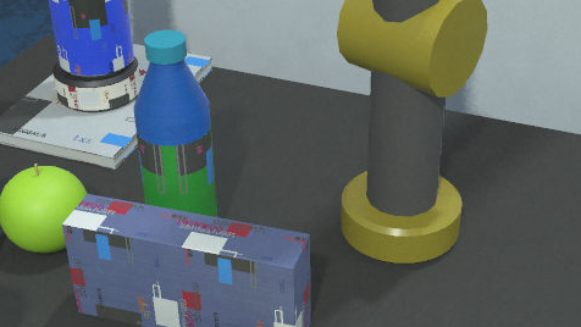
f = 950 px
Prompt: how about the box at pixel <191, 273>, is it farther than 50 centimetres from the camera
(A) No
(B) Yes
Response: B

Prompt: Point <233, 21> vs the bottle at pixel <173, 129>: how much deeper into the scene is the first?
(A) 143.9 centimetres
(B) 84.5 centimetres
(C) 49.7 centimetres
Response: C

Prompt: i need the depth for point <71, 219>
(A) 100.3 centimetres
(B) 67.7 centimetres
(C) 219.8 centimetres
(D) 148.5 centimetres
Response: B

Prompt: Are the camera and point <39, 211> separated by more than 50 centimetres?
(A) No
(B) Yes
Response: B

